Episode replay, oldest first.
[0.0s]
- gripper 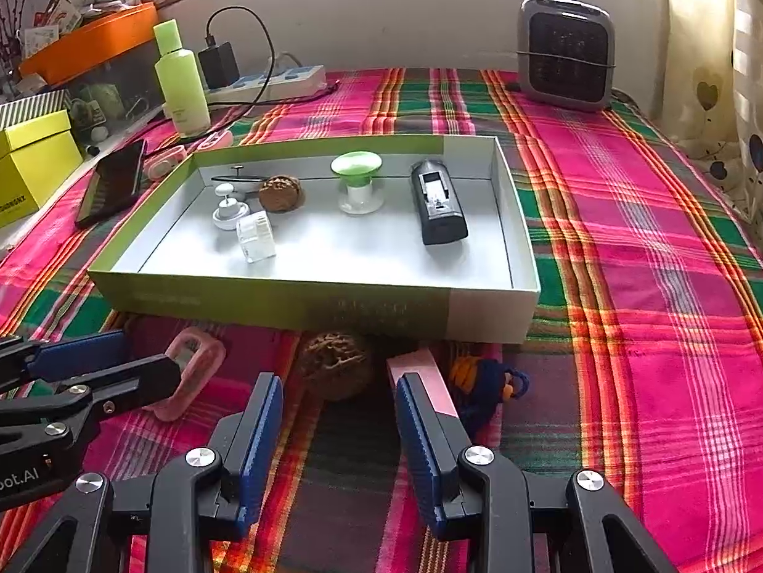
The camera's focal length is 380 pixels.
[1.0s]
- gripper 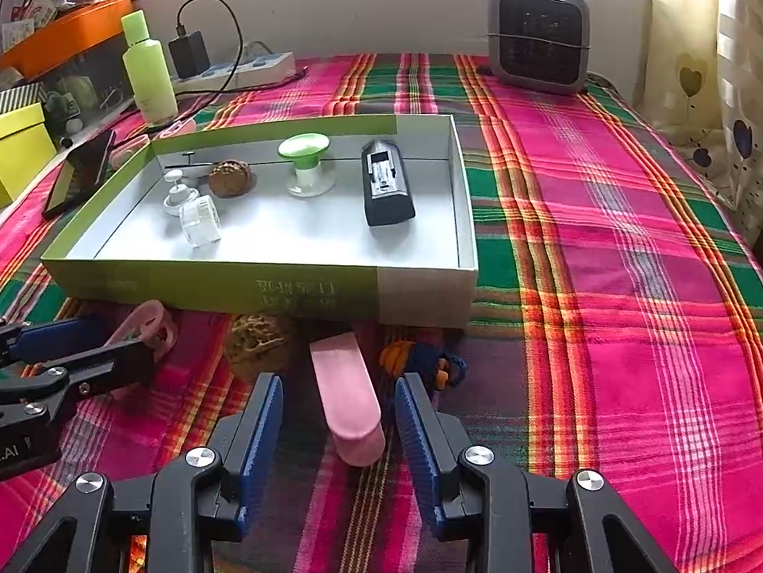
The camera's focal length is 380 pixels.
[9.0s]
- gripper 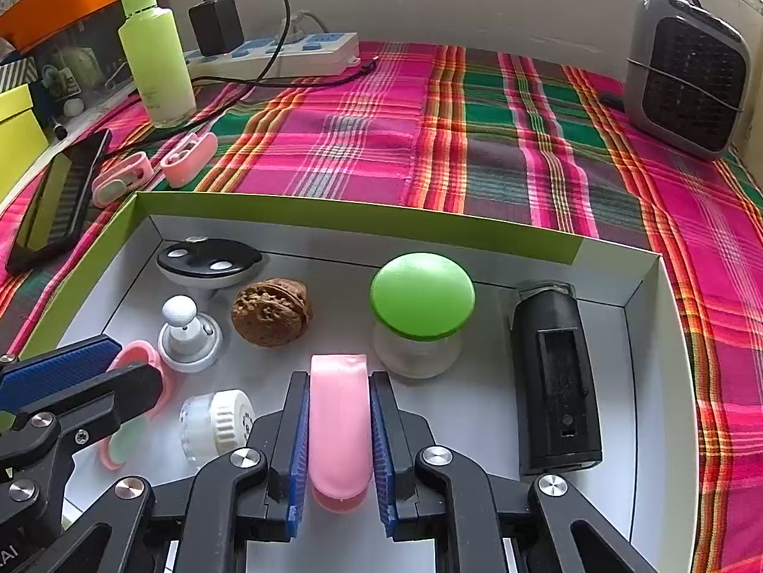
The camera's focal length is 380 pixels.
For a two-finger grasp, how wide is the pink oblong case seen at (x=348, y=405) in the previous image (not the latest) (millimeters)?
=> 18
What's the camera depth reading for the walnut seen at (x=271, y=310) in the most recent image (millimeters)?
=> 128
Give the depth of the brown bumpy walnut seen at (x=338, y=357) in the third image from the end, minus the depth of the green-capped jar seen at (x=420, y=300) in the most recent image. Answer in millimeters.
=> 31
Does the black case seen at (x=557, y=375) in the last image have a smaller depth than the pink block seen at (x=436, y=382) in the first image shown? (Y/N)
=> Y
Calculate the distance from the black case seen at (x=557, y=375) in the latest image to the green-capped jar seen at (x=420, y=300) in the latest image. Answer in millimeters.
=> 50
